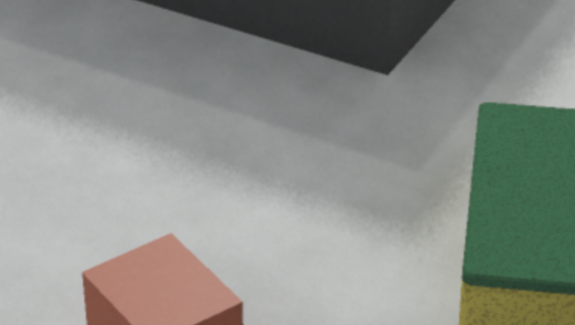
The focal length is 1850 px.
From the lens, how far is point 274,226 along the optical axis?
30.64 inches

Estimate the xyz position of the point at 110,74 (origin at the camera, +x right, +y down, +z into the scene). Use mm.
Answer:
(-83, -41, 869)

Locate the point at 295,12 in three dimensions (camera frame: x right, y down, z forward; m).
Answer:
(0.004, -0.071, 0.874)

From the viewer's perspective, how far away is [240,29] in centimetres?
89.7

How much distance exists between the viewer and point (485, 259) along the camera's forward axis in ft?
2.306

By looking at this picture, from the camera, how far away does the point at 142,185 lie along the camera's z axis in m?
0.801

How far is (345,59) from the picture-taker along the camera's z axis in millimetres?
874

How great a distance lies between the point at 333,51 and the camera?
0.875m

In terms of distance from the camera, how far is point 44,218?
783 millimetres

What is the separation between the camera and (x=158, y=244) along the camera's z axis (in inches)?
27.23

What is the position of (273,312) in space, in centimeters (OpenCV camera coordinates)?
(-0.6, 5.9, 73.6)

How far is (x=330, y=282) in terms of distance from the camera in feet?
2.460
